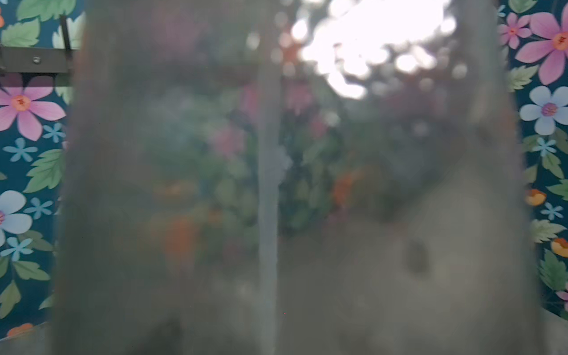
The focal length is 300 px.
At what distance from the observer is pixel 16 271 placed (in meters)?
0.492

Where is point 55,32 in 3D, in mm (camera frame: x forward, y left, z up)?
(432, 329, 197)

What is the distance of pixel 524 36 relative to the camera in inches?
21.05

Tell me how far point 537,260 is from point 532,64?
0.362 m

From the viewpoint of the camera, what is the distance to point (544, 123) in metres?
0.537

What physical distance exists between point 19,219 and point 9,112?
0.154m

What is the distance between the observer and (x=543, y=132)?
1.776 ft

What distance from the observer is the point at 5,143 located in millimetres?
444

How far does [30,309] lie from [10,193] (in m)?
0.189

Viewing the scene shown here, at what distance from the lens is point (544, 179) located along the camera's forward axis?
1.817 ft

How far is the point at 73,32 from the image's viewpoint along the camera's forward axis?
17.36 inches

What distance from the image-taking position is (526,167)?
57.2cm

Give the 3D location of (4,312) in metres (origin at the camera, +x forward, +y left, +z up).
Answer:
(0.495, 0.442, -0.199)

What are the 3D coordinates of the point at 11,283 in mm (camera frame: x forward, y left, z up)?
(492, 430, -155)

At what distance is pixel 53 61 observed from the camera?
0.428m
